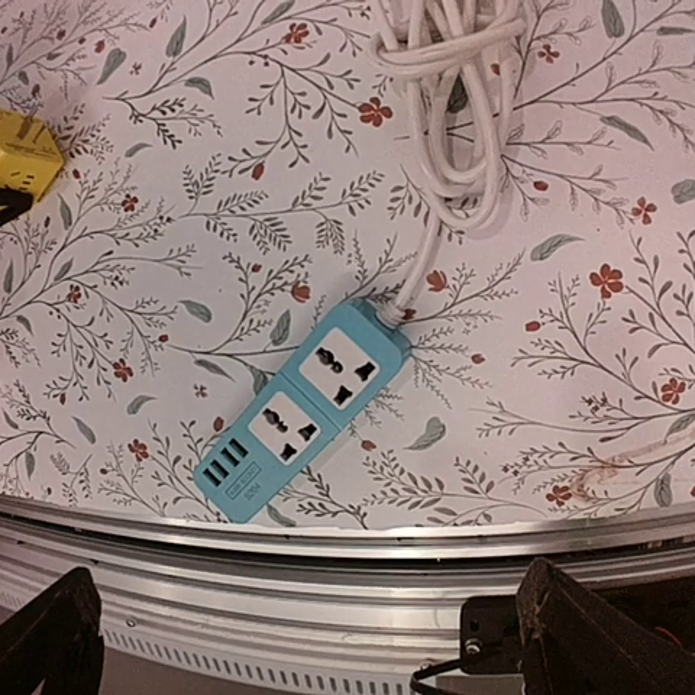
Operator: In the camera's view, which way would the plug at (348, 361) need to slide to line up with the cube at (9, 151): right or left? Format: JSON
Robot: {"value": "left"}
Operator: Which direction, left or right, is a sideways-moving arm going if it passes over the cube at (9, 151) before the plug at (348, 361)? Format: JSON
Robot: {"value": "right"}
